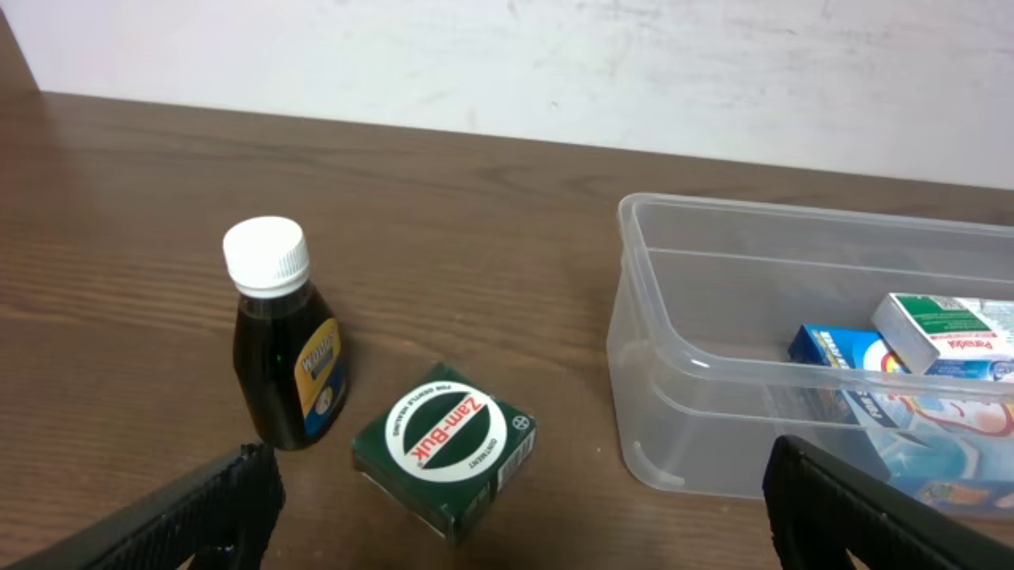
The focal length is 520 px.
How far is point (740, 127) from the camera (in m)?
0.56
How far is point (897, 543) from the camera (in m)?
0.06
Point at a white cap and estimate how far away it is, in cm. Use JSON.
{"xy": [262, 244], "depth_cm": 20.0}
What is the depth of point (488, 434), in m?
0.24
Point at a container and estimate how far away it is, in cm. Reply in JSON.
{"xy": [745, 269], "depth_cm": 31.0}
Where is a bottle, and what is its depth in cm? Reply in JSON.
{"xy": [290, 363], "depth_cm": 22.0}
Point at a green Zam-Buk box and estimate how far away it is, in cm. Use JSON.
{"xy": [441, 450], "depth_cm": 23.1}
